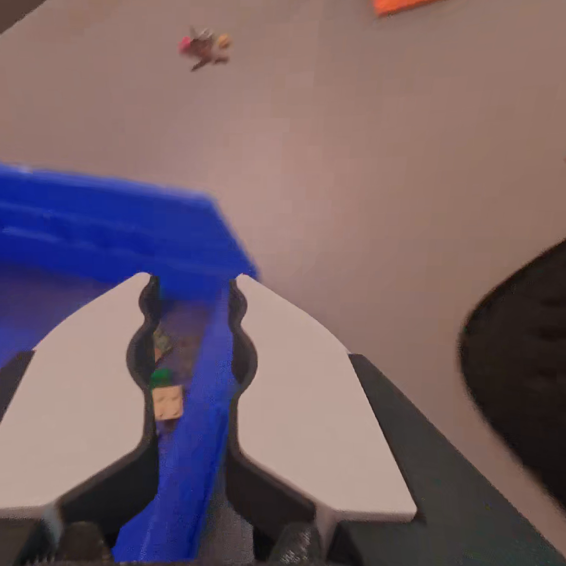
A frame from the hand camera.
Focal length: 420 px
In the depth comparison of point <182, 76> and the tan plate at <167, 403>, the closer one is the tan plate at <167, 403>.
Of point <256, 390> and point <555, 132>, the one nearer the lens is point <256, 390>.
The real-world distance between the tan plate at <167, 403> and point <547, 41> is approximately 30.0 cm.
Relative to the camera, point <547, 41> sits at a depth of 28.9 cm.
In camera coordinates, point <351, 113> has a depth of 28.3 cm.
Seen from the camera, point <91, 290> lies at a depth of 24.8 cm.
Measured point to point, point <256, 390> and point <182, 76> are 28.8 cm apart.
